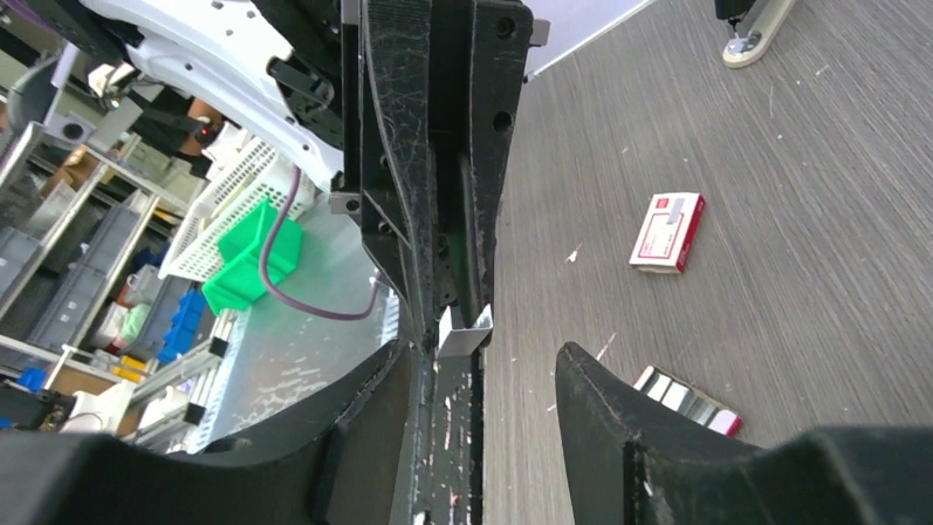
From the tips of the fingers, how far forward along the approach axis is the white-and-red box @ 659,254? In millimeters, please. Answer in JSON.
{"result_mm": 186}
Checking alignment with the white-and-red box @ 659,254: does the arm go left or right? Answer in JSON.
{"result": "right"}
